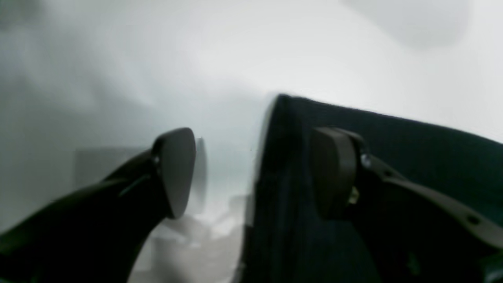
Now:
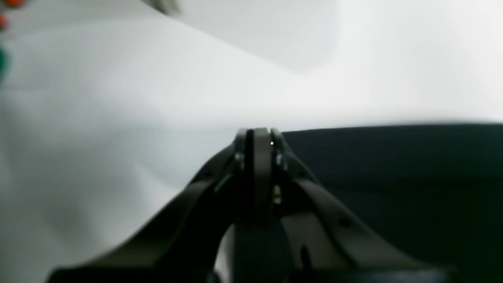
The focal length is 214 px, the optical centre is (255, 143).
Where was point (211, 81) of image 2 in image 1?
[244, 46]
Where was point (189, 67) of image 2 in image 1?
[212, 18]
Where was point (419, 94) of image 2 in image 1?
out of view
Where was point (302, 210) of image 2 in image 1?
on the gripper
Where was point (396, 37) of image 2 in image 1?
out of view
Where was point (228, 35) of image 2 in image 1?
out of view
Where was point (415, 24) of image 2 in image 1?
out of view
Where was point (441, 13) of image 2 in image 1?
out of view
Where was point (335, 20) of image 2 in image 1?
out of view
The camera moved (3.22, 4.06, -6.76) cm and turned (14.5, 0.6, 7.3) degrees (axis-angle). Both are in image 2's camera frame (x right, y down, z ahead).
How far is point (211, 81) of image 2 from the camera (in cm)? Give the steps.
Same point in image 1: (244, 46)
Lens distortion: small
With the camera's turn undone = (244, 46) rotated by (-14.5, -0.6, -7.3) degrees = (235, 108)
Disparity in y = 108 - 81 = 27 px
Pixels from centre = 108 - 143 = -35 px
Depth = (focal length * move down - pixels from centre * move ahead) / disparity = (214 * 4.06 - (-35) * (-6.76)) / 27 = (868.84 - 236.6) / 27 = 632.24 / 27 = 23.4 cm
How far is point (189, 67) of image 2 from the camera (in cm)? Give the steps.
Same point in image 1: (212, 18)
Lens distortion: small
With the camera's turn undone = (212, 18) rotated by (-14.5, -0.6, -7.3) degrees = (203, 88)
Disparity in y = 88 - 67 = 21 px
Pixels from centre = 88 - 143 = -55 px
Depth = (focal length * move down - pixels from centre * move ahead) / disparity = (214 * 4.06 - (-55) * (-6.76)) / 21 = (868.84 - 371.8) / 21 = 497.04 / 21 = 23.7 cm
